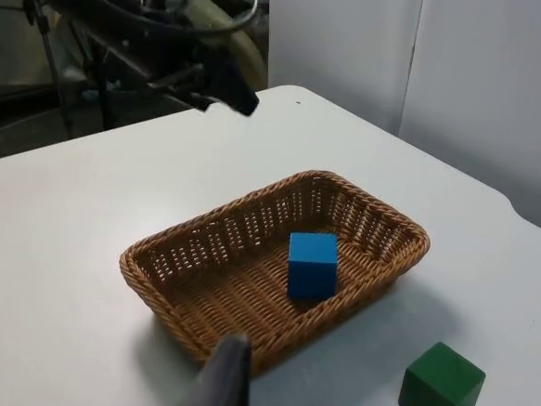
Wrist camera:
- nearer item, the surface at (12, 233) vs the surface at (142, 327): surface at (142, 327)
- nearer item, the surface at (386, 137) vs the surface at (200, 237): surface at (200, 237)
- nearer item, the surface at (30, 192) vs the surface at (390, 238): surface at (390, 238)
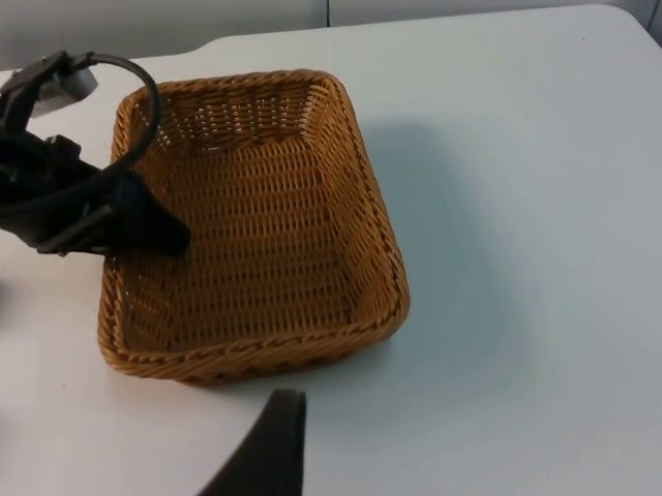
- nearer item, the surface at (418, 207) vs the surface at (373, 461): surface at (373, 461)
